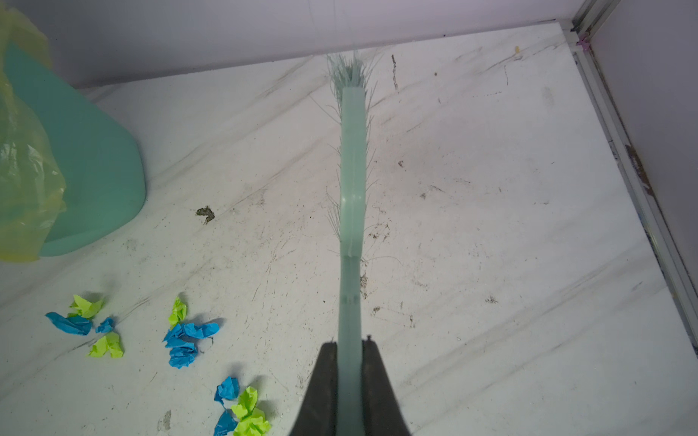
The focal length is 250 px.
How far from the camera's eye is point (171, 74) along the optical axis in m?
0.509

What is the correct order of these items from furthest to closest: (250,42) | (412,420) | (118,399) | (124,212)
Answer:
(250,42) > (124,212) > (118,399) > (412,420)

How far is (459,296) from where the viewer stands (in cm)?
31.5

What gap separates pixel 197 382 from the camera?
1.049ft

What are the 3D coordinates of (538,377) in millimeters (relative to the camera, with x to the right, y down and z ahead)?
(205, 162, 284)

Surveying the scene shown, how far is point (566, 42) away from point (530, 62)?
0.069 meters

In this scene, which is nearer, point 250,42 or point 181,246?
point 181,246

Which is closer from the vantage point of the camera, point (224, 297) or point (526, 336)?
point (526, 336)

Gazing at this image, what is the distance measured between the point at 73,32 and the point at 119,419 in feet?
1.906

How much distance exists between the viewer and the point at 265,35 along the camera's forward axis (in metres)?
0.447

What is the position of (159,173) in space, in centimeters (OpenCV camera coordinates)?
(-31.6, -6.9, 41.8)

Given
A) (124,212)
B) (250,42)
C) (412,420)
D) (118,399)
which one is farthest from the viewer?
(250,42)

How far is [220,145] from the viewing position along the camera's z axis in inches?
16.55

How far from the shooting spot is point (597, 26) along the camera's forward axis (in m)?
0.427

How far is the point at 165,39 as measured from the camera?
44.4 centimetres

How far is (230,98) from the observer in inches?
17.59

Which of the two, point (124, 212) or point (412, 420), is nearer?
point (412, 420)

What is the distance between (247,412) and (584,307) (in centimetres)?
39.9

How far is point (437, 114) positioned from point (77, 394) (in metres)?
0.612

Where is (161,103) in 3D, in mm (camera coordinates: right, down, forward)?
(-347, -199, 462)

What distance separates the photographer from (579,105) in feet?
1.214

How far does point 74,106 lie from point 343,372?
463 millimetres

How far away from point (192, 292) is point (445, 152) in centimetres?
40.5
